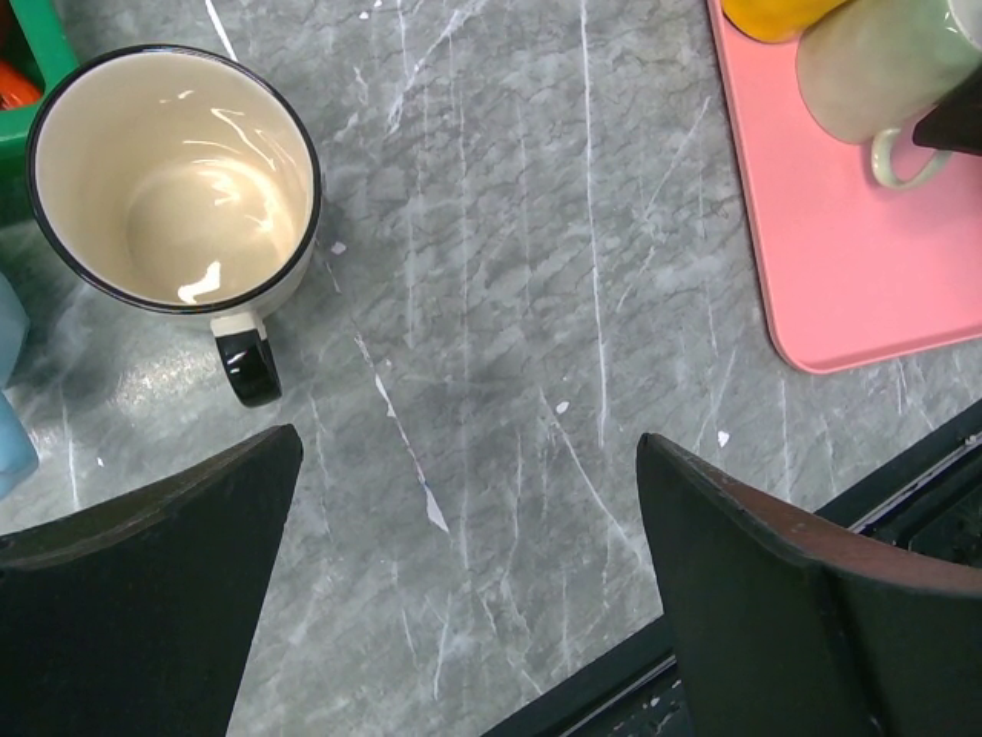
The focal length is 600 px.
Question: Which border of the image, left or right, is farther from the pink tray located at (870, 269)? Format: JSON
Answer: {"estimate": "left"}

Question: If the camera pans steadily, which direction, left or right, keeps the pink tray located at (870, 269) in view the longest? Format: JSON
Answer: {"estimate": "right"}

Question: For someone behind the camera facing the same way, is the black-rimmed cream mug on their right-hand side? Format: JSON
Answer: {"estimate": "no"}

